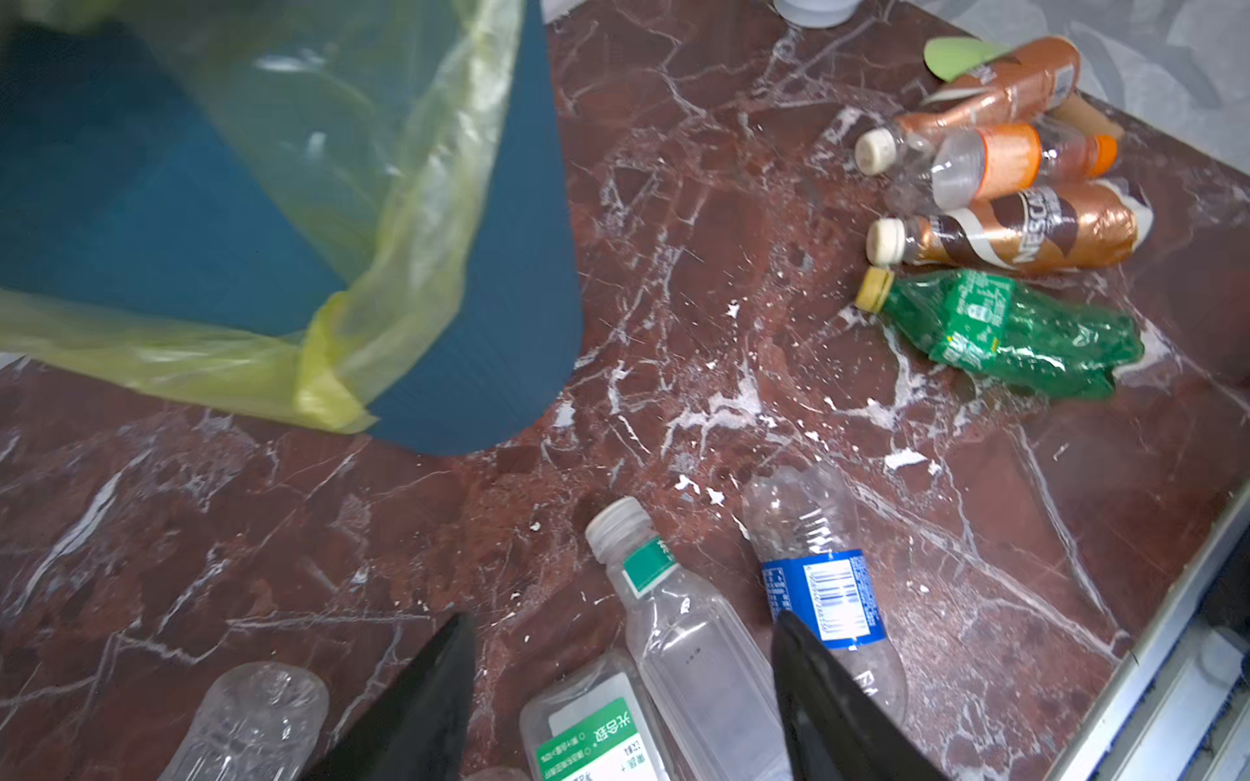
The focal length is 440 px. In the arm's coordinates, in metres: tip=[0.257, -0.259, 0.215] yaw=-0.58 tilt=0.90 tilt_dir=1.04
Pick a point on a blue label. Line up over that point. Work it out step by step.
Blue label: at (818, 587)
Going straight down, the gripper lands at: (642, 614)
Offset right in the picture ~ 0.092 m
Offset up in the picture ~ 0.013 m
Picture right, in the arm's axes = (cos(yaw), sin(yaw)) = (cos(-0.58), sin(-0.58)) = (0.836, -0.548)
Picture up, in the arm's axes = (-sin(yaw), cos(yaw)) = (0.548, 0.836)
Move = offset right * picture right + offset up * picture up = 0.092 * (0.836, -0.548) + 0.013 * (0.548, 0.836) = (0.084, -0.040) m
Goal = tip + move = (0.257, -0.259) + (0.084, -0.040) = (0.341, -0.299) m
Distance to move = sqrt(0.084**2 + (-0.040)**2) = 0.093 m
Lined up before moving (within 0.02 m)? 0.093 >= 0.02, so no
